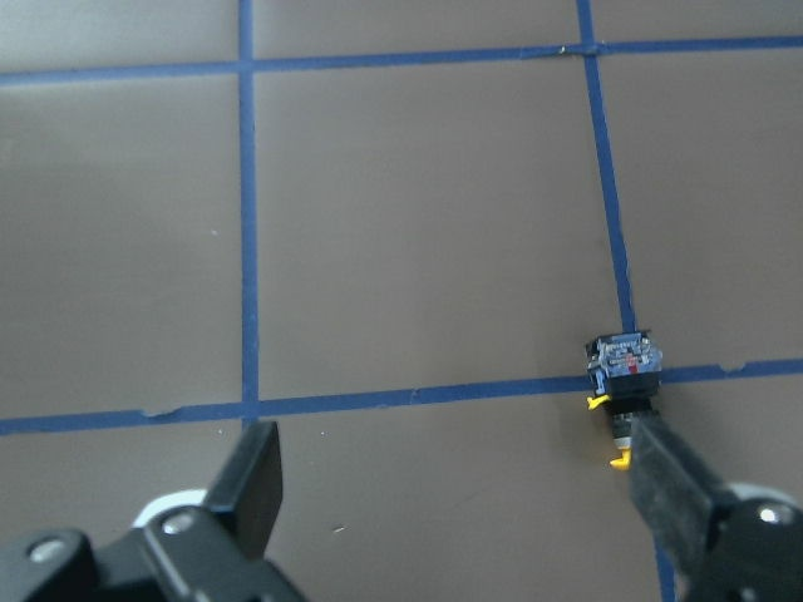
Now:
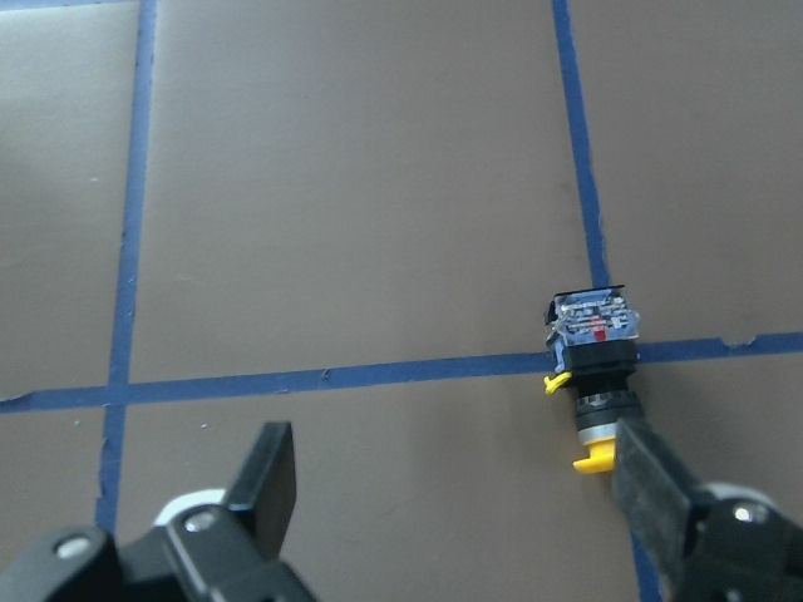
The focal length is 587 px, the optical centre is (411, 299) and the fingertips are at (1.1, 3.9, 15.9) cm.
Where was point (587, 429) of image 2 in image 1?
[621, 438]
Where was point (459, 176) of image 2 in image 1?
[515, 232]
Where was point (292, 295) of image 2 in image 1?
[385, 329]
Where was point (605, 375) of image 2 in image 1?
[636, 399]
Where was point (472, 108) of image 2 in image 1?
[524, 175]
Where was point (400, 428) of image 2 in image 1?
[476, 434]
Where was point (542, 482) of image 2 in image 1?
[586, 475]
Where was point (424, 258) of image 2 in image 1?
[488, 300]
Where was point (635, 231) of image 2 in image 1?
[655, 279]
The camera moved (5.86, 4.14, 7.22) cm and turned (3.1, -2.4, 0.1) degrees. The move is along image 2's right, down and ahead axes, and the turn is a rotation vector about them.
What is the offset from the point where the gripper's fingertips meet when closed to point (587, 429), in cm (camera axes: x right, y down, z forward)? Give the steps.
Same point in image 1: (621, 438)
Lens distortion: small
With the camera's turn undone = (621, 438) rotated by (-3.1, 2.4, -0.1) degrees = (653, 474)
Disparity in x = 653 - 587 = 66 px
Pixels from centre = 653 - 411 = 242 px
Depth = (focal length · move right - pixels from centre · move ahead) / disparity = (587 · 5.86 - 242 · 7.22) / 66 = (3439.82 - 1747.24) / 66 = 1692.58 / 66 = 25.6 cm
Right of the camera = (x - centre x) · depth / focal length = (587 - 411) · 25.6 / 587 = 7.7 cm
Down from the camera = (y - centre y) · depth / focal length = (429 - 299) · 25.6 / 587 = 5.7 cm
Offset = (right, down, depth) - fingertips = (7.7, 5.7, 25.6) - (1.1, 3.9, 15.9) = (6.6, 1.8, 9.7) cm
Would closing now pinch that exact spot? no
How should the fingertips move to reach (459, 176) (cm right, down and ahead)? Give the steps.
Same point in image 1: (515, 232)
Lens distortion: small
With the camera's turn undone = (515, 232) rotated by (-3.1, 2.4, -0.1) degrees = (540, 263)
Disparity in y = 263 - 176 = 87 px
Pixels from centre = 263 - 299 = -36 px
Depth = (focal length · move down - pixels from centre · move ahead) / disparity = (587 · 4.14 - (-36) · 7.22) / 87 = (2430.18 - (-259.92)) / 87 = 2690.1 / 87 = 30.9 cm
Right of the camera = (x - centre x) · depth / focal length = (459 - 411) · 30.9 / 587 = 2.5 cm
Down from the camera = (y - centre y) · depth / focal length = (176 - 299) · 30.9 / 587 = -6.5 cm
Offset = (right, down, depth) - fingertips = (2.5, -6.5, 30.9) - (1.1, 3.9, 15.9) = (1.4, -10.4, 15.0) cm
Would closing now pinch that exact spot? no
